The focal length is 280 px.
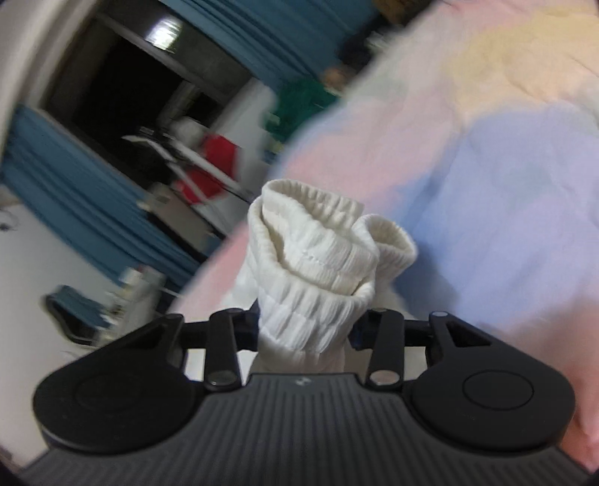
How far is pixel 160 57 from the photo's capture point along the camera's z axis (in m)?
1.465

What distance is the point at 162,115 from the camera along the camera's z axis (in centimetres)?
178.3

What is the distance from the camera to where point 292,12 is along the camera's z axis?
1.329 m

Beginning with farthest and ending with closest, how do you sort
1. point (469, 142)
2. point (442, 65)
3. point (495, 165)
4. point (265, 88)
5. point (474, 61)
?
point (265, 88), point (442, 65), point (474, 61), point (469, 142), point (495, 165)

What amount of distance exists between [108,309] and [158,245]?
25.89 inches

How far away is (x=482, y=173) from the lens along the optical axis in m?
0.229

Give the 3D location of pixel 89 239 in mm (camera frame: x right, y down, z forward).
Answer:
(-1743, 39, 1765)

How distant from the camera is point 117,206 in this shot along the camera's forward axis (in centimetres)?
172.5

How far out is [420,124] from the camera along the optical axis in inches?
14.12

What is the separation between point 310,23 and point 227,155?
1.014 m

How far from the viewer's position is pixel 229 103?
5.440ft

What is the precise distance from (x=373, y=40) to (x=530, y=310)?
1.499 metres

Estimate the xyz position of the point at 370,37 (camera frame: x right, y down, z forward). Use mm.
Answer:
(354, -1063, 1187)

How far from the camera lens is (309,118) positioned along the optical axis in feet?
4.186

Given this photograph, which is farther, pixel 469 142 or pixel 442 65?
pixel 442 65

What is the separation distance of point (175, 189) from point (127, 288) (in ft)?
3.104

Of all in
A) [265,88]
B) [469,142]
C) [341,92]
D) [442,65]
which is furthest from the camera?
[265,88]

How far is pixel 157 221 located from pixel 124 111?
1333 mm

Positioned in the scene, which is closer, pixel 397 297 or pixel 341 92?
pixel 397 297

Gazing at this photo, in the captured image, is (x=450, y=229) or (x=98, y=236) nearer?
(x=450, y=229)

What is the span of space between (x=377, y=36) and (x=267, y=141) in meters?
0.931

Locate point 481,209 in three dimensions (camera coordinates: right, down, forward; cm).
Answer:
(15.6, -2.3, 21.0)

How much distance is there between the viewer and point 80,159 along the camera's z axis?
150.5cm
